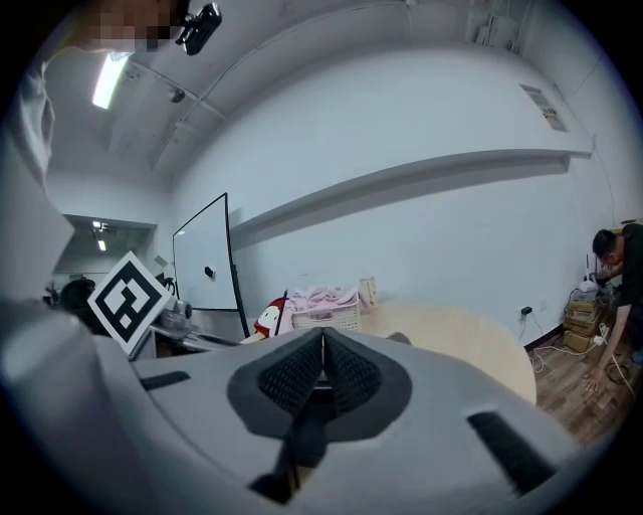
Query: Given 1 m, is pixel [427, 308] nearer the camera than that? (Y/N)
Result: Y
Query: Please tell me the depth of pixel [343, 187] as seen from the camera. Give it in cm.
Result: 89.1 cm
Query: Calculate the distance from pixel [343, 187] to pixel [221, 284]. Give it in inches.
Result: 43.6 in
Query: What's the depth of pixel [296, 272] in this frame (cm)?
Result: 110.3 cm
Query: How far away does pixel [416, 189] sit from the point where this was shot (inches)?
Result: 31.1 in
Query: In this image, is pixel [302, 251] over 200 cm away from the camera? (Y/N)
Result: N
